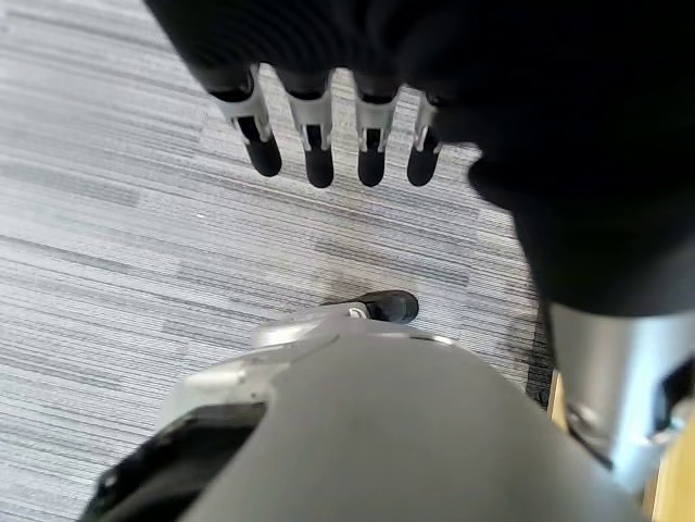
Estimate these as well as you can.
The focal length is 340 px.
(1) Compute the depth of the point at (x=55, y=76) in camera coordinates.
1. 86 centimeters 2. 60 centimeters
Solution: 2.
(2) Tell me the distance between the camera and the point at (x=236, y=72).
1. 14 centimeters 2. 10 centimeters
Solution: 2.
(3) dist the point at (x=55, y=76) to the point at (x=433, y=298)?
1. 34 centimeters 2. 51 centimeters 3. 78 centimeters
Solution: 3.
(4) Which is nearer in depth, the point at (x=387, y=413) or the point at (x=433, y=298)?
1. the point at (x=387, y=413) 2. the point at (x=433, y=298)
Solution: 1.
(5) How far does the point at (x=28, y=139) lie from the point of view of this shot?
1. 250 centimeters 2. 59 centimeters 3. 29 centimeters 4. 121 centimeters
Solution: 2.
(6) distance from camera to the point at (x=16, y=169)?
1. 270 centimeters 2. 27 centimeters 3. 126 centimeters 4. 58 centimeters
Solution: 4.
